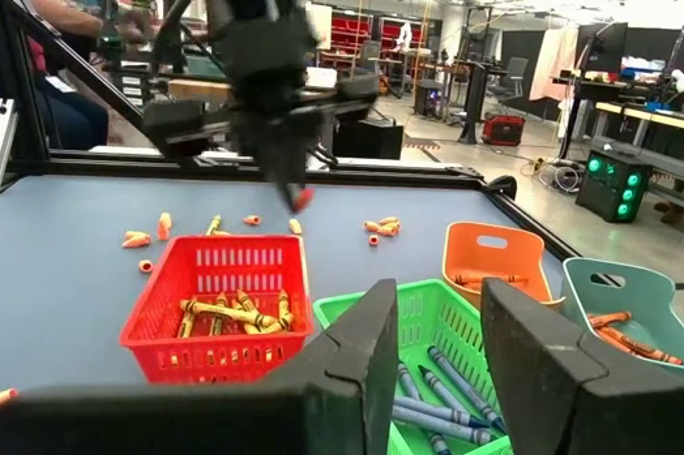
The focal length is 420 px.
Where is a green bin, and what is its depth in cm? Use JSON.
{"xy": [439, 317], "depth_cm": 34.7}
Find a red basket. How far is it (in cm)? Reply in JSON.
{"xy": [209, 265], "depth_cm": 38.2}
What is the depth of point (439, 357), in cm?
33.2
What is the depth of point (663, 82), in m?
3.412
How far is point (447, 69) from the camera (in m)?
4.918
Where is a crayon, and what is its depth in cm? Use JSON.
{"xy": [435, 353], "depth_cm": 33.7}
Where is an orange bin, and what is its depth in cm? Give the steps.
Location: (487, 249)
Edges: (443, 264), (541, 264)
Size in pixels = 541 - 443 = 98 px
Real size ≈ 10.2 cm
Depth = focal length · real size / size in pixels = 420 · 10.2 / 98 = 43.7 cm
